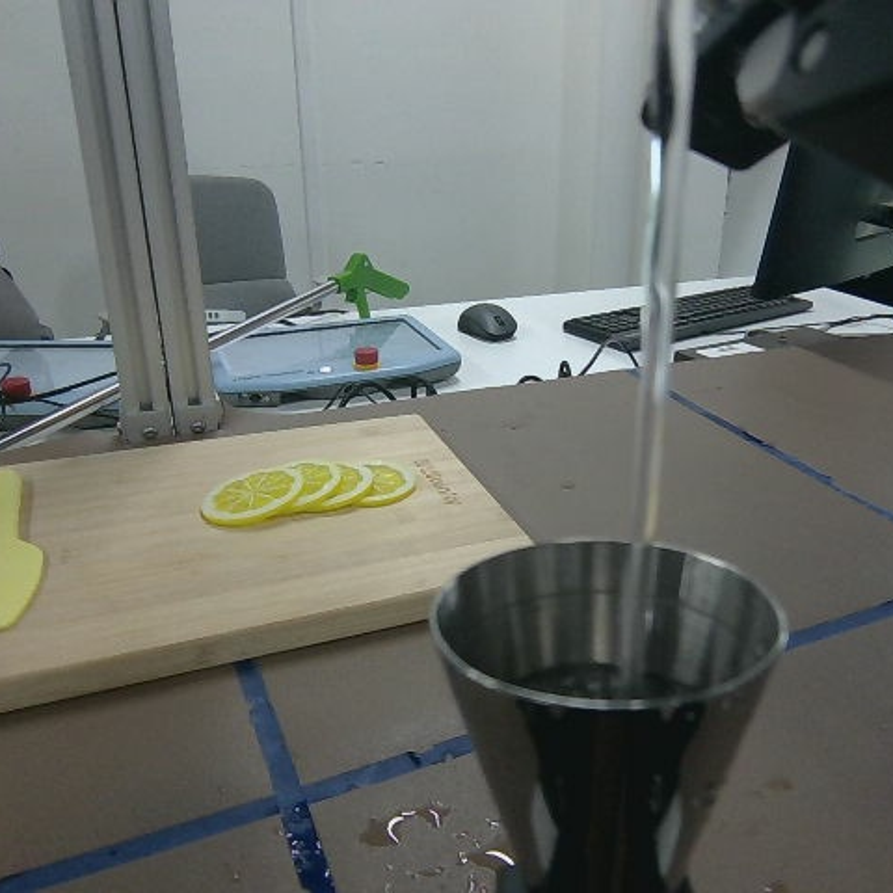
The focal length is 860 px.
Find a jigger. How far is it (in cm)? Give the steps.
Position in the image: (601, 763)
Opposite edges: (464, 717), (748, 717)
Apparent size = 748 − 464 = 284 px
True size ≈ 4.6 cm
Distance from the camera = focal length × true size / apparent size = 860 × 4.6 / 284 = 13.9 cm
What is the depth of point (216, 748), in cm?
34.8
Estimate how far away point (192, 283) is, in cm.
59.2
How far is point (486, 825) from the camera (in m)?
0.316
